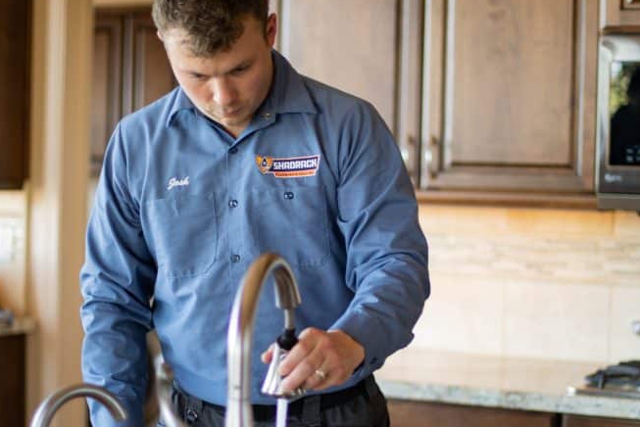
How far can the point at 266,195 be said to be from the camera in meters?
2.01

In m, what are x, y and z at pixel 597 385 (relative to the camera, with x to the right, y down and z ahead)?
(0.70, 0.43, 2.93)

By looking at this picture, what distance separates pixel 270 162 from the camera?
6.63 ft

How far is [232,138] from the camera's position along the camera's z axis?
81.4 inches

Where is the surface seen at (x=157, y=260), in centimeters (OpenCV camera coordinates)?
(-29, 8, 207)

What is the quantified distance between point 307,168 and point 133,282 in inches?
14.6

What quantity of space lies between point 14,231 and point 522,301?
6.26 ft

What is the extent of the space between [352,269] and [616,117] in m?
1.37

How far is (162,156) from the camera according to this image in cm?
208

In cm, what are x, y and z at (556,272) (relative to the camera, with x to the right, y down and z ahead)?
(71, 18, 348)

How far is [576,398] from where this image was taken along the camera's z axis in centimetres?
284

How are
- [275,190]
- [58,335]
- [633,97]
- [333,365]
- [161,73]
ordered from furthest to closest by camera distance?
[161,73], [58,335], [633,97], [275,190], [333,365]

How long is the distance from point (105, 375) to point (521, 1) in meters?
1.76

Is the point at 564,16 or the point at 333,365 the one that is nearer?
the point at 333,365

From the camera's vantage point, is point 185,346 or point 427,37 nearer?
point 185,346

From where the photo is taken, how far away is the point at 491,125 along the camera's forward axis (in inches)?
126

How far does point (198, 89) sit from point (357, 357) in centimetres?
53

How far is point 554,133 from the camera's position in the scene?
3.15 metres

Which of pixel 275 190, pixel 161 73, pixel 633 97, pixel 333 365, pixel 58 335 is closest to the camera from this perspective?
pixel 333 365

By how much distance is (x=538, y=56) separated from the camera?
3.17 m

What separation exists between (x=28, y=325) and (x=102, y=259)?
224cm

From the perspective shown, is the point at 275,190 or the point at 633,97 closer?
the point at 275,190

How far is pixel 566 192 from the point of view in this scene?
314 centimetres
